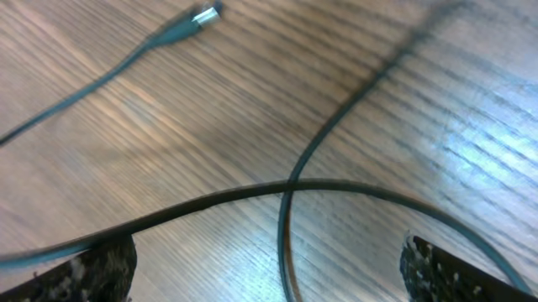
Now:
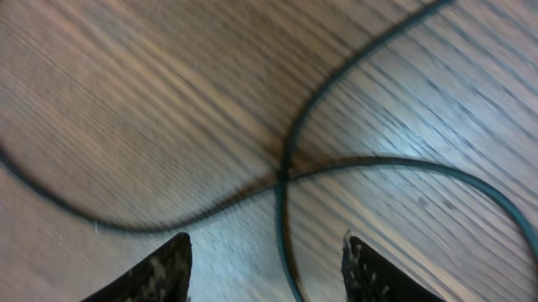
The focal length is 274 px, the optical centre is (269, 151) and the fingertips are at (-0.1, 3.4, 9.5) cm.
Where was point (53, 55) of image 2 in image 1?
[103, 133]
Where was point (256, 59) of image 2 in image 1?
[249, 131]
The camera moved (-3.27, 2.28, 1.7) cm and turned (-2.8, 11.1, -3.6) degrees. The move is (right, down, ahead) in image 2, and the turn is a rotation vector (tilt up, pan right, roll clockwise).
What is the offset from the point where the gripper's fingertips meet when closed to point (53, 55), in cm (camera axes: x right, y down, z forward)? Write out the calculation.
Match in image 1: (103, 133)
Lens distortion: small
Corrected for the turn = (103, 133) rotated by (2.8, -11.1, 3.6) degrees = (21, 102)
Parallax in y = 102 - 55 = 47 px
Pixels from centre = 102 - 151 = -49 px
Depth = (focal length × move down - pixels from centre × move ahead) / parallax = (274 × 2.28 - (-49) × 1.7) / 47 = (624.72 - (-83.3)) / 47 = 708.02 / 47 = 15.1 cm
Right of the camera ≈ -12.1 cm
Down from the camera ≈ -5.4 cm
Offset = (right, down, depth) - fingertips = (-12.1, -5.4, 15.1) - (-0.1, 3.4, 9.5) = (-12.0, -8.8, 5.6) cm
Between the fingers? no
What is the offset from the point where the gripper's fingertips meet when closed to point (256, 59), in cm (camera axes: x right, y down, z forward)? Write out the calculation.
Match in image 1: (249, 131)
Lens distortion: small
Corrected for the turn = (249, 131) rotated by (2.8, -11.1, 3.6) degrees = (196, 114)
Parallax in x = 196 - 256 = -60 px
Pixels from centre = 196 - 269 = -73 px
Depth = (focal length × move right - pixels from centre × move ahead) / parallax = (274 × (-3.27) - (-73) × 1.7) / (-60) = (-895.98 - (-124.1)) / (-60) = -771.88 / (-60) = 12.9 cm
Right of the camera = (x - centre x) × depth / focal length = (256 - 269) × 12.9 / 274 = -0.6 cm
Down from the camera = (y - centre y) × depth / focal length = (59 - 151) × 12.9 / 274 = -4.3 cm
Offset = (right, down, depth) - fingertips = (-0.6, -4.3, 12.9) - (-0.1, 3.4, 9.5) = (-0.5, -7.7, 3.4) cm
Between the fingers? no
